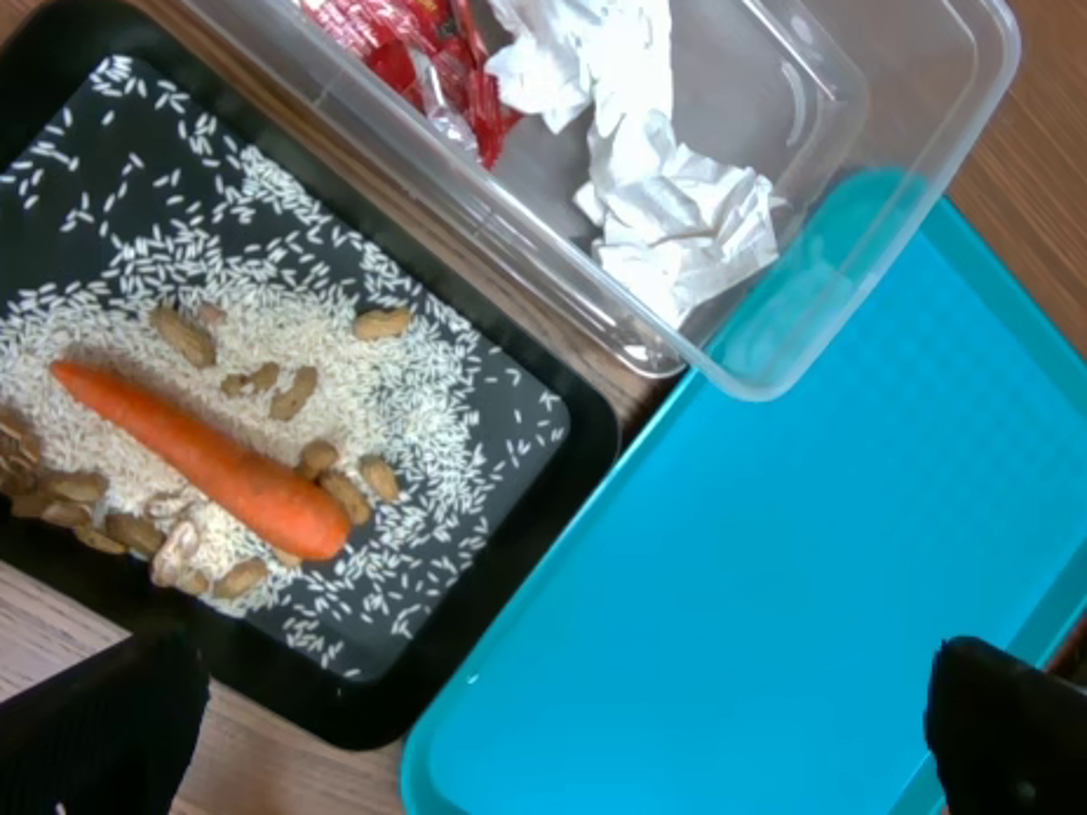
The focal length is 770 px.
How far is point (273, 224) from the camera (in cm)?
31.9
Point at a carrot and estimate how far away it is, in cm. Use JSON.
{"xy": [275, 501], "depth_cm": 30.7}
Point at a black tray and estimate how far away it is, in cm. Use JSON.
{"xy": [83, 29], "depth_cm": 28.2}
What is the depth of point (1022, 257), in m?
0.44
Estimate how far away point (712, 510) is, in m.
0.40
